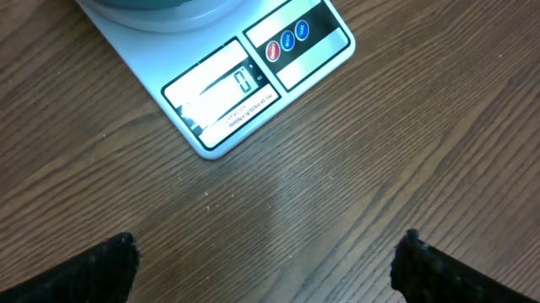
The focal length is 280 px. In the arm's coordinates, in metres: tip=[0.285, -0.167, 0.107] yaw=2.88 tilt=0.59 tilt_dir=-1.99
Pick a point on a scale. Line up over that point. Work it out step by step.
Scale: pixel (228, 93)
Where the gripper would land: (254, 214)
Offset right in the picture ≈ -0.021 m
Offset up in the picture ≈ 0.089 m
Picture right, in the arm's axes = (cos(yaw), sin(yaw)) = (cos(2.88), sin(2.88)) = (-0.966, 0.259)
Picture up, in the arm's axes = (-sin(yaw), cos(yaw)) = (-0.259, -0.966)
Move = offset right × picture right + offset up × picture up = -0.021 × (-0.966, 0.259) + 0.089 × (-0.259, -0.966) = (-0.003, -0.091) m
New position = tip + move = (0.285, -0.167) + (-0.003, -0.091) = (0.282, -0.258) m
Length of the move = √((-0.003)² + (-0.091)²) = 0.091 m
Lined up before moving (within 0.02 m)? 0.091 ≥ 0.02, so no
